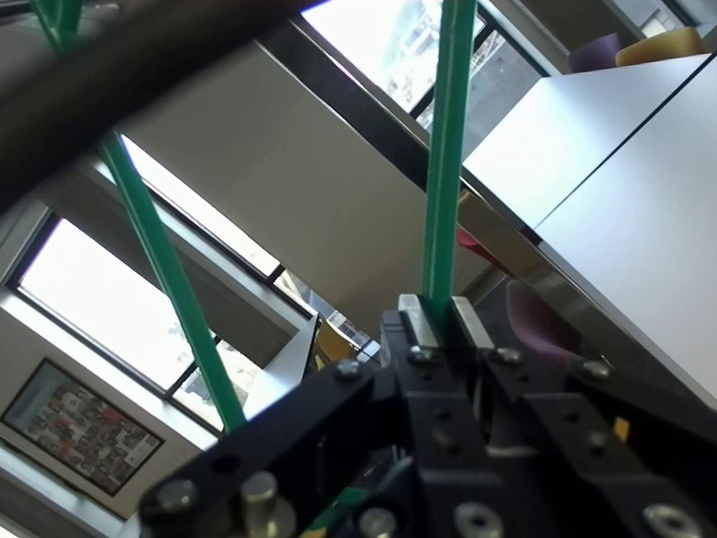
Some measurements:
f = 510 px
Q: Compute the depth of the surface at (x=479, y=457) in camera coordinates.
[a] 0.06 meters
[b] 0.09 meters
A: [b]
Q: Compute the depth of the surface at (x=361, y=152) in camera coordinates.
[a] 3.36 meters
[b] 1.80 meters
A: [a]
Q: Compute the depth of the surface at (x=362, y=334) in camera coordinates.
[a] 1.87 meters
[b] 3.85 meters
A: [b]
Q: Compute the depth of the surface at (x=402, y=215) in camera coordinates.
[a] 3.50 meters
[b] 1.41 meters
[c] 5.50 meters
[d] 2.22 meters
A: [a]
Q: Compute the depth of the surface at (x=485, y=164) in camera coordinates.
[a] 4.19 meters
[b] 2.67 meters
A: [b]
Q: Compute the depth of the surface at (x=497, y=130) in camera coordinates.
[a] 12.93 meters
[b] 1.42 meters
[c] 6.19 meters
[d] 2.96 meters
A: [d]
